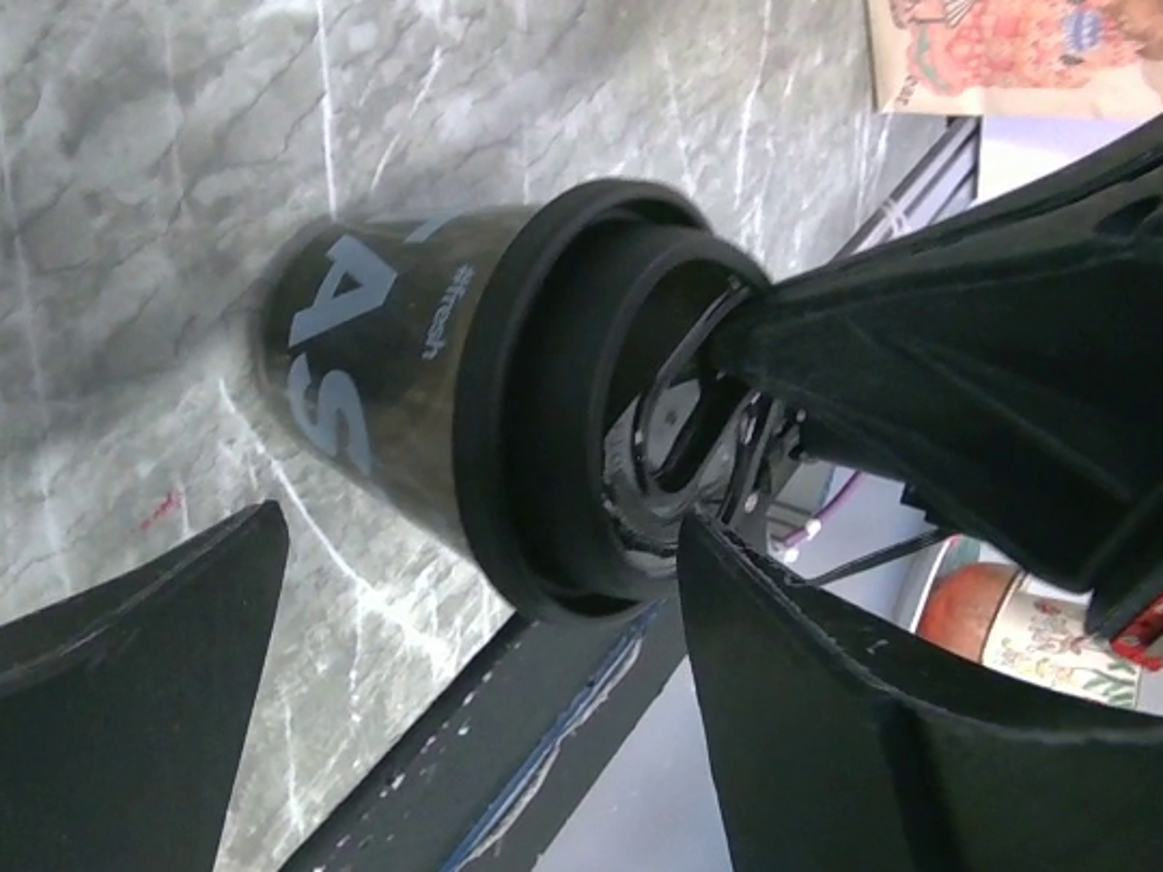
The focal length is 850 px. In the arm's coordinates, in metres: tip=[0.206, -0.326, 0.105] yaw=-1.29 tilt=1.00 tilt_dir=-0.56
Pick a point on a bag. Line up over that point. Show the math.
Bag: pixel (1004, 9)
Spot straight below the gripper: (478, 529)
Error right in the picture ≈ 0.370 m
Error up in the picture ≈ 0.138 m
Picture right, in the arm's axes = (cos(yaw), sin(yaw)) = (cos(-1.29), sin(-1.29)) = (0.277, -0.961)
Picture up, in the arm's axes = (-sin(yaw), cos(yaw)) = (0.961, 0.277)
Move = error right · picture right + error up · picture up = 0.370 · (0.277, -0.961) + 0.138 · (0.961, 0.277) = (0.235, -0.317) m
Target = tip + move = (0.206, -0.326) + (0.235, -0.317) = (0.441, -0.643) m
Length of the move = √(0.235² + (-0.317)²) = 0.395 m
Lined up to begin with (within 0.02 m)? 0.395 ≥ 0.02, so no
